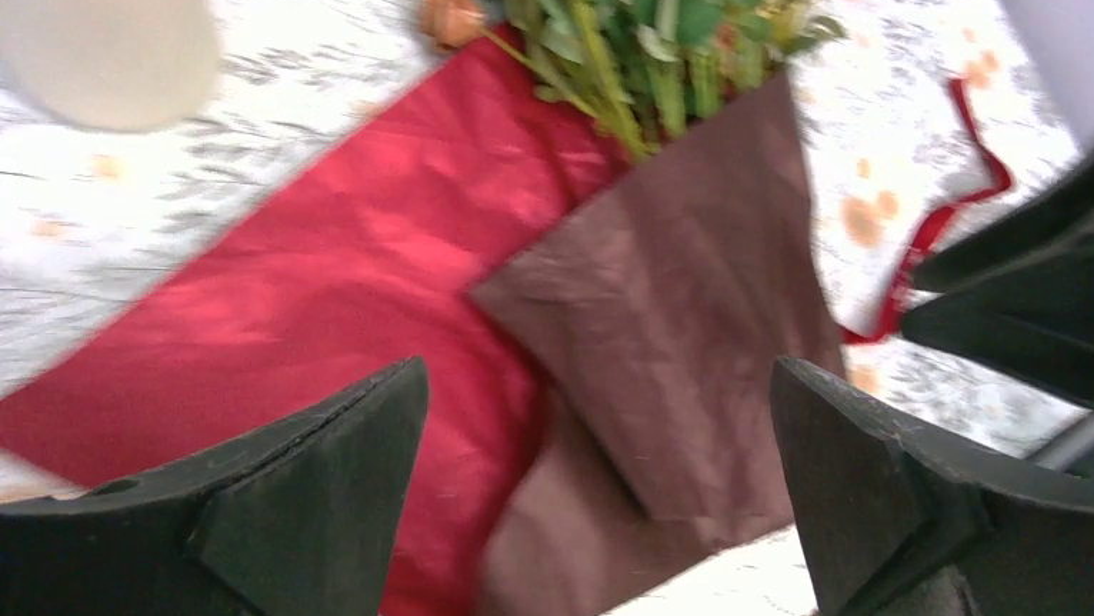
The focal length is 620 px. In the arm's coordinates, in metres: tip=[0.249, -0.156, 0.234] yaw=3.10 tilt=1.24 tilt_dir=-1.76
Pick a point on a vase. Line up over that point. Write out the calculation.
Vase: pixel (107, 27)
Where the gripper would land: (452, 449)
Offset right in the image ≈ -0.175 m
Offset up in the image ≈ 0.167 m
Image right, in the arm's axes = (cos(yaw), sin(yaw)) = (cos(3.10), sin(3.10)) = (-0.999, 0.042)
Image up, in the arm's axes = (-sin(yaw), cos(yaw)) = (-0.042, -0.999)
Move = offset right × image right + offset up × image up = -0.175 × (-0.999, 0.042) + 0.167 × (-0.042, -0.999) = (0.168, -0.174) m
Goal = tip + move = (0.249, -0.156) + (0.168, -0.174) = (0.417, -0.330) m
Distance to move = √(0.168² + (-0.174)²) = 0.242 m
Lined up before moving (within 0.02 m)? 0.242 ≥ 0.02, so no
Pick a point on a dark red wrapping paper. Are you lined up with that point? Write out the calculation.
Dark red wrapping paper: pixel (322, 295)
Where the gripper would land: (452, 449)
Offset right in the image ≈ -0.078 m
Offset up in the image ≈ 0.079 m
Image right, in the arm's axes = (cos(yaw), sin(yaw)) = (cos(3.10), sin(3.10)) = (-0.999, 0.042)
Image up, in the arm's axes = (-sin(yaw), cos(yaw)) = (-0.042, -0.999)
Move = offset right × image right + offset up × image up = -0.078 × (-0.999, 0.042) + 0.079 × (-0.042, -0.999) = (0.075, -0.082) m
Goal = tip + move = (0.249, -0.156) + (0.075, -0.082) = (0.324, -0.238) m
Distance to move = √(0.075² + (-0.082)²) = 0.111 m
Lined up (within 0.02 m)? 0.111 ≥ 0.02, so no
